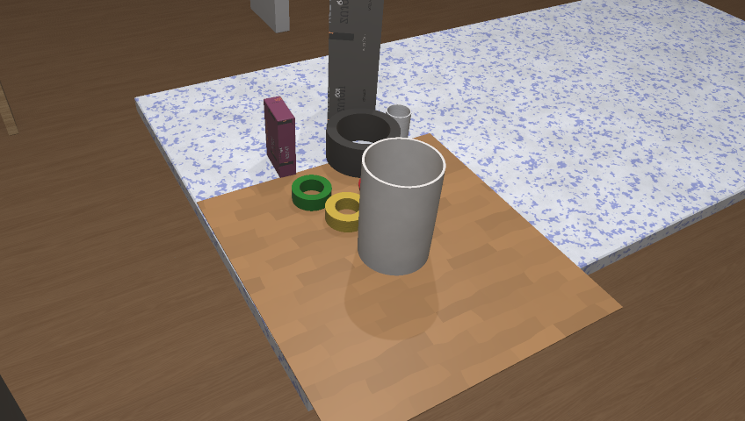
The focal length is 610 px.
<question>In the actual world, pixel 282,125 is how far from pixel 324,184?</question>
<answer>roughly 9.3 centimeters</answer>
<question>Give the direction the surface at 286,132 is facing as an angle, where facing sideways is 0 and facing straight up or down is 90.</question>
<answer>roughly 0°</answer>
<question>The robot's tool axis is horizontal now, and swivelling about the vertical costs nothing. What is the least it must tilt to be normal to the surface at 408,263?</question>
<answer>roughly 1°</answer>
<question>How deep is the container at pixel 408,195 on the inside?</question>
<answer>roughly 12.6 centimeters</answer>
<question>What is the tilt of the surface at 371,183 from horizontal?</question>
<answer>roughly 90°</answer>
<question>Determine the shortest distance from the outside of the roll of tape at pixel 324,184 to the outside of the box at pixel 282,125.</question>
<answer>roughly 2.8 centimeters</answer>
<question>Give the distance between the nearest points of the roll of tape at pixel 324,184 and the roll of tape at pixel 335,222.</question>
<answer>roughly 0.5 centimeters</answer>
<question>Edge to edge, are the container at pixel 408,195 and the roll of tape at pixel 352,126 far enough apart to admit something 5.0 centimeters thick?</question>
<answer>yes</answer>
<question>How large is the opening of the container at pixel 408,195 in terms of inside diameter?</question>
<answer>roughly 8.5 centimeters</answer>
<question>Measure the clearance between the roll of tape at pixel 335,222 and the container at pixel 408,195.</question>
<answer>roughly 0.7 centimeters</answer>
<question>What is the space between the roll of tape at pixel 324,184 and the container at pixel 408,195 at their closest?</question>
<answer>roughly 6.8 centimeters</answer>
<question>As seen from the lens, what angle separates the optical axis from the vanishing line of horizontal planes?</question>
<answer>roughly 41°</answer>
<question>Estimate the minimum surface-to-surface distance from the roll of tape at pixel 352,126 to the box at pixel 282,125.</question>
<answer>roughly 5.1 centimeters</answer>
